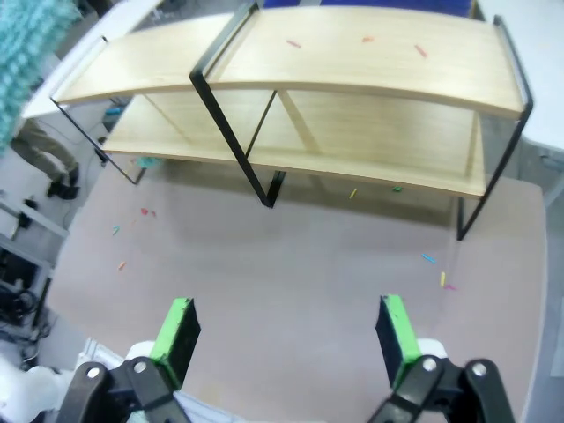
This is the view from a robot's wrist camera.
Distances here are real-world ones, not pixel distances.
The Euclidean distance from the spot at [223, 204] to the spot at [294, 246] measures 19.9 centimeters.
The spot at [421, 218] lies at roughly 58.8 centimeters from the camera.
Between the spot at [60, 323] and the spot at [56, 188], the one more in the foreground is the spot at [60, 323].
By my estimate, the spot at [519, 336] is 43.6 centimeters from the camera.
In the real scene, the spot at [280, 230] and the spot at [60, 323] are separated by 197.9 centimeters, point to point.
